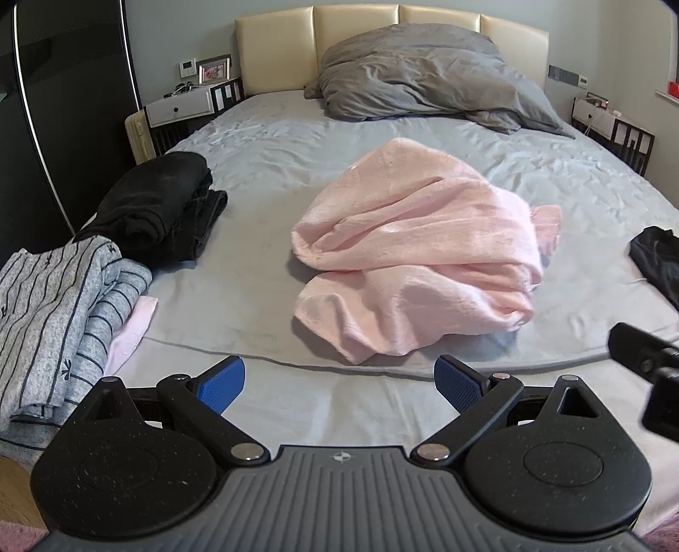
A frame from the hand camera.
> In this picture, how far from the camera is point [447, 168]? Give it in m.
0.364 m
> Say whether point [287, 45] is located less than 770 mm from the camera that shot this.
no
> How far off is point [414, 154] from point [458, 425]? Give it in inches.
15.2 in
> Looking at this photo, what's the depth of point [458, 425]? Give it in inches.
2.7 in
